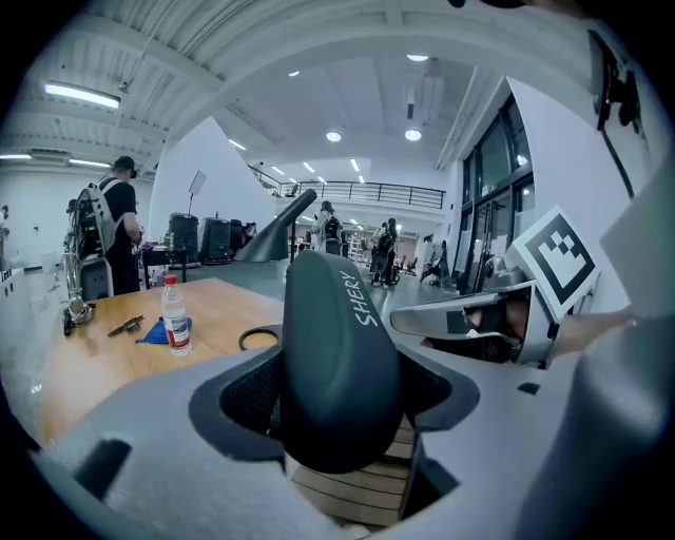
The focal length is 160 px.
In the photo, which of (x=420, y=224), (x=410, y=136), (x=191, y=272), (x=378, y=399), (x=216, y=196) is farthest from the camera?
(x=420, y=224)

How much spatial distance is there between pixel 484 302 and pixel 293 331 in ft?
0.450

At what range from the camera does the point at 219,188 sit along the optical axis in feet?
10.161

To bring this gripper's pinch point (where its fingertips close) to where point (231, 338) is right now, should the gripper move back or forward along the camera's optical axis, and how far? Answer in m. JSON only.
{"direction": "forward", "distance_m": 0.345}

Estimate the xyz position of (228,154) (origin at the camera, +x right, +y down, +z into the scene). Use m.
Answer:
(-2.756, -2.873, 3.018)

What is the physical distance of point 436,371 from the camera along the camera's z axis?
65 mm

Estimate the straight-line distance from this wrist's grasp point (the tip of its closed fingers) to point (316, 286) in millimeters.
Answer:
47

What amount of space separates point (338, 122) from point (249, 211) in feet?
12.606

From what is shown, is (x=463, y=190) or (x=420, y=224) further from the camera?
(x=420, y=224)

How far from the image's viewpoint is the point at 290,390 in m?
0.079

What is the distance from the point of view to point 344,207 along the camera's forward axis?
5886 millimetres

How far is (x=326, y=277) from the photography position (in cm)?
11.5

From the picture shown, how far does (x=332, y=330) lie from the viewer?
0.090m

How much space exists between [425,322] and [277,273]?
11.714 ft

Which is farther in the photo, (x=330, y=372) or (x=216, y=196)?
(x=216, y=196)

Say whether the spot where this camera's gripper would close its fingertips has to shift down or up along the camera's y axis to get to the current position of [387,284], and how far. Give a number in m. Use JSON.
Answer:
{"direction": "down", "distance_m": 0.302}

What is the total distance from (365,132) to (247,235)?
15.956 feet

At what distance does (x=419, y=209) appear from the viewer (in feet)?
17.301

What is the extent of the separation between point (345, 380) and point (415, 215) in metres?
6.282

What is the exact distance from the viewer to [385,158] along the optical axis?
528.9 centimetres

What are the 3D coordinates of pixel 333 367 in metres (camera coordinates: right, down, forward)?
(-0.002, 0.052, 0.076)

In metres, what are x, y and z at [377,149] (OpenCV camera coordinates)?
(1.397, -4.308, 4.868)

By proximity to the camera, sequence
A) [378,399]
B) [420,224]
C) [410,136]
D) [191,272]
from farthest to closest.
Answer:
[420,224] > [410,136] > [191,272] > [378,399]

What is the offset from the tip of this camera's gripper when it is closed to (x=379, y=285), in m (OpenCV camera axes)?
(0.923, 0.325, 3.438)

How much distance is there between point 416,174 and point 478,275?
4.317m

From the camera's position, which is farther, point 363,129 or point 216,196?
point 363,129

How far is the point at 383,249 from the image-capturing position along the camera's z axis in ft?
10.927
